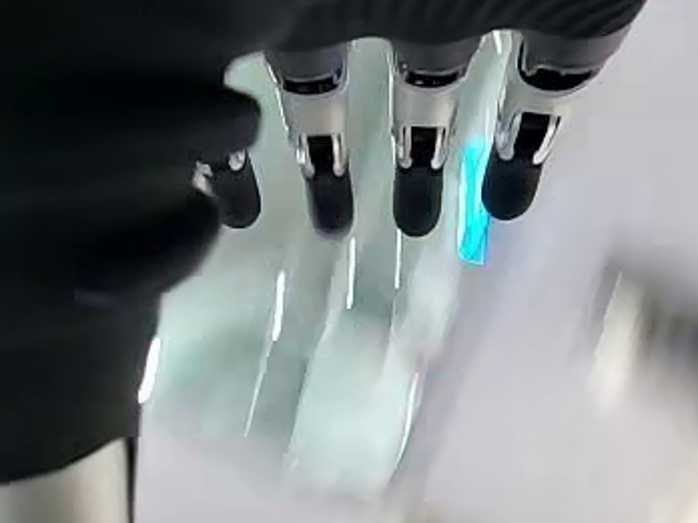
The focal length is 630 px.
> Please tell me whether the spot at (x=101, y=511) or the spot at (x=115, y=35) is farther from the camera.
The spot at (x=101, y=511)
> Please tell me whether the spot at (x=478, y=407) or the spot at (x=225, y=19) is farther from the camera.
The spot at (x=478, y=407)
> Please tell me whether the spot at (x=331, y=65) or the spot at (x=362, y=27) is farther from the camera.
The spot at (x=331, y=65)
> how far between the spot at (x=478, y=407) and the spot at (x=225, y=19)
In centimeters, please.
Approximately 72.9 centimeters
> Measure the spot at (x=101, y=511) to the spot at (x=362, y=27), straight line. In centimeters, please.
Approximately 7.1 centimeters
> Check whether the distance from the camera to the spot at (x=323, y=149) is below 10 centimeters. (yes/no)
No
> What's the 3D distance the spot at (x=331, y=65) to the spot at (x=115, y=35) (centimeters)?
Approximately 9.1 centimeters
